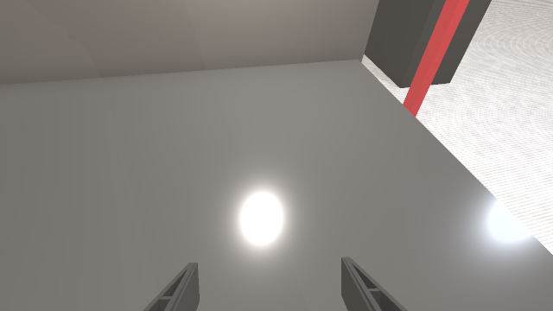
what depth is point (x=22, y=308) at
The photo places point (x=22, y=308) at a depth of 31.7 cm.

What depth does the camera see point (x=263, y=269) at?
Relative to the camera, point (x=263, y=269) sits at a depth of 36.9 cm.

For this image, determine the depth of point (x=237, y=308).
The range from the camera to point (x=237, y=308) is 33.6 cm.

